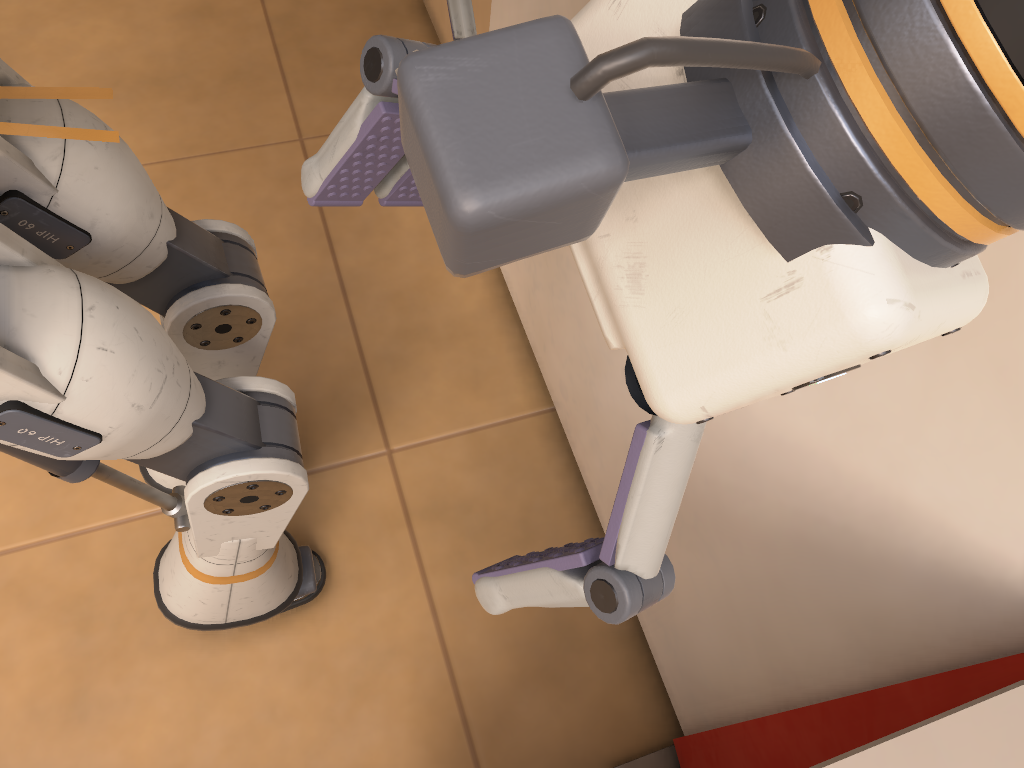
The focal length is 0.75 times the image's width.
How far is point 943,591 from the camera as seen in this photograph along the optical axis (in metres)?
0.44

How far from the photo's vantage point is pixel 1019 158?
10.4 cm

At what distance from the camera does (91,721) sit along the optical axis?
87.5 cm

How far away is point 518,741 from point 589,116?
0.93 metres

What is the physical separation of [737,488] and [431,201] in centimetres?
58.7

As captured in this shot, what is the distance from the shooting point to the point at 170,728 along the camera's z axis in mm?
879

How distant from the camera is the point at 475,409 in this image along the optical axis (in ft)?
3.64

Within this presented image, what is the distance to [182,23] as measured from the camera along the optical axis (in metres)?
1.42

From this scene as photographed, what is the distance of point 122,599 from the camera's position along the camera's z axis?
3.082ft

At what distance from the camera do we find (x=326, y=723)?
897mm

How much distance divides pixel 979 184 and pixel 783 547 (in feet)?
1.74

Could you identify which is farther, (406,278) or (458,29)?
(406,278)

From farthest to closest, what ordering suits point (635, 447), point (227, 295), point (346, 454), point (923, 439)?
1. point (346, 454)
2. point (227, 295)
3. point (923, 439)
4. point (635, 447)

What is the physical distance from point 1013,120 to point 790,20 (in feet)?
0.11

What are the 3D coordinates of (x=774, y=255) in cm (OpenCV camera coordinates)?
(4.3, -2.1, 12.6)

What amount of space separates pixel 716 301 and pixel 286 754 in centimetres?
90.9

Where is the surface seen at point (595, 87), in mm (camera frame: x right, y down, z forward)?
(10, -35, 92)

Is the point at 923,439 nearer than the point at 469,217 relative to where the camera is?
No

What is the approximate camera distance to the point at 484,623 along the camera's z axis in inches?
38.12

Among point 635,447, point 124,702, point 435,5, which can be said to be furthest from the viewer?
point 435,5

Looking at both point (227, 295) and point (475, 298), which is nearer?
point (227, 295)

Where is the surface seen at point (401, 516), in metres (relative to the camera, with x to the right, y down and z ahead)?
(-0.146, 0.175, 1.023)

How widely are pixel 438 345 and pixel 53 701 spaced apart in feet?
2.12
